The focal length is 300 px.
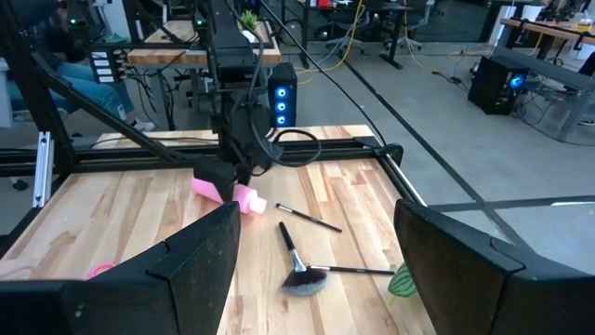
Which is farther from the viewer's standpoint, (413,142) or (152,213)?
(413,142)

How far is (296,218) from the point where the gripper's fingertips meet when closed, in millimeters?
484

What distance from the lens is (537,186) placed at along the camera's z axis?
2.158m

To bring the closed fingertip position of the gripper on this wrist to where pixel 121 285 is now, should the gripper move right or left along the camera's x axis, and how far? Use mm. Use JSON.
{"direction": "left", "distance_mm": 37}

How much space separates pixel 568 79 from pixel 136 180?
348.8 centimetres

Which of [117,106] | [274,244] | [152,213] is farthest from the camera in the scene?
[117,106]

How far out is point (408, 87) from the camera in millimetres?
3791

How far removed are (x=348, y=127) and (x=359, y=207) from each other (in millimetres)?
346

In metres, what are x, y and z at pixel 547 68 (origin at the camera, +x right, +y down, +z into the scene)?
(2.348, -0.908, 2.808)

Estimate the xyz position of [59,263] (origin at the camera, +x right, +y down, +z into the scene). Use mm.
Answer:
(-378, 157, 479)

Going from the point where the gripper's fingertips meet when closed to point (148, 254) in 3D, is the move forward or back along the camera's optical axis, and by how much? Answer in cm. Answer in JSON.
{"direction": "back", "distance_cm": 4.1}

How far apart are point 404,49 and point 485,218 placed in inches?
160.62

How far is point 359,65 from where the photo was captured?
448.0cm

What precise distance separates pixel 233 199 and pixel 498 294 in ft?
1.764

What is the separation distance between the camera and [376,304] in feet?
1.451

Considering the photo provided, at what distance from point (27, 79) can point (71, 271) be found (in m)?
0.362

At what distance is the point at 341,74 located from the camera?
407.4 cm

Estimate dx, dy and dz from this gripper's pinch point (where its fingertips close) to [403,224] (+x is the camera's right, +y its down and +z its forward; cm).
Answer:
(2.9, 0.3, 0.2)

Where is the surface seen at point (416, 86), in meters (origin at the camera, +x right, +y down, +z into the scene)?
(1.532, -1.008, 3.835)

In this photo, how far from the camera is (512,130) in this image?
9.488 ft

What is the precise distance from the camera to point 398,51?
5.116 m

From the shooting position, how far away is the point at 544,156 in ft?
8.242

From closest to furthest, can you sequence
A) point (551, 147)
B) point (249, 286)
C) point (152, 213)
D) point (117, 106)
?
point (249, 286)
point (152, 213)
point (117, 106)
point (551, 147)

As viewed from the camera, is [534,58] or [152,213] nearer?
[152,213]

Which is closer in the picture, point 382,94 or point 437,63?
point 382,94

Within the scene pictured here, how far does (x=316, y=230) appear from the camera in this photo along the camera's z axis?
562 millimetres

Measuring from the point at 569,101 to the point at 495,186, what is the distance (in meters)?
1.602
